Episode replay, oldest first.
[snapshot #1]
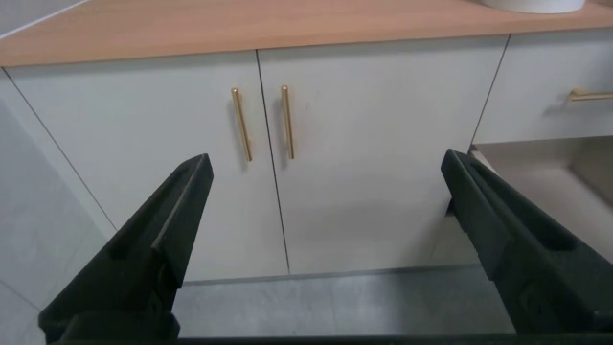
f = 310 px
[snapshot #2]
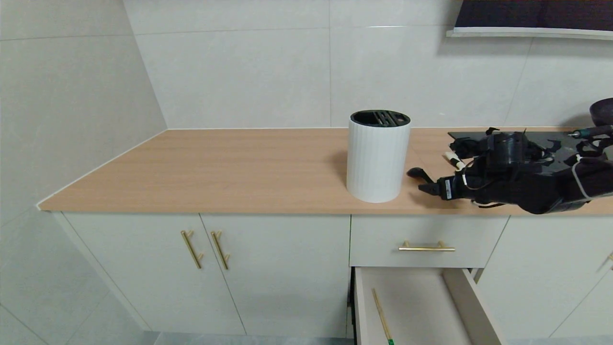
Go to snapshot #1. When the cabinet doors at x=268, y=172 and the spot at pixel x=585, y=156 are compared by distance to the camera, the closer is the cabinet doors at x=268, y=172.
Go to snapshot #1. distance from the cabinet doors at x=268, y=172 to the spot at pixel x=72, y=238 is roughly 43.8 cm
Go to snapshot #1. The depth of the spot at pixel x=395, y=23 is 48.4 cm.
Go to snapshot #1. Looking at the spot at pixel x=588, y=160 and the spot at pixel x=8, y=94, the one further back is the spot at pixel x=588, y=160.
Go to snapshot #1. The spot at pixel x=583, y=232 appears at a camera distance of 67.7 cm.
